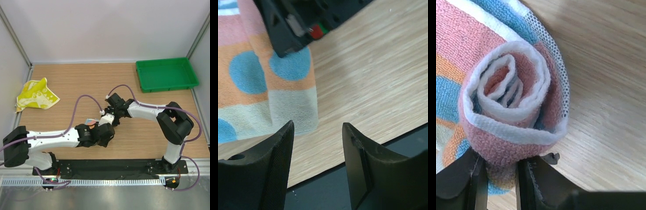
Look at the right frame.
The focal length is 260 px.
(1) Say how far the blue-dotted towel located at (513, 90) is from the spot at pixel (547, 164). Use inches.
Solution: about 1.6 inches
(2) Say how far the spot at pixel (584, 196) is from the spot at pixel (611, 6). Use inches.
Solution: about 3.8 inches
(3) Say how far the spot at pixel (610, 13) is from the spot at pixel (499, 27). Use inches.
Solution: about 2.0 inches
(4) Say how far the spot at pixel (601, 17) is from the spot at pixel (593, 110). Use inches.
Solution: about 2.0 inches
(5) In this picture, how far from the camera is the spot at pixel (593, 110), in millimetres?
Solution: about 145 millimetres
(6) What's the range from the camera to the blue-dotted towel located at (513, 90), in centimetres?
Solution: about 12.5 centimetres
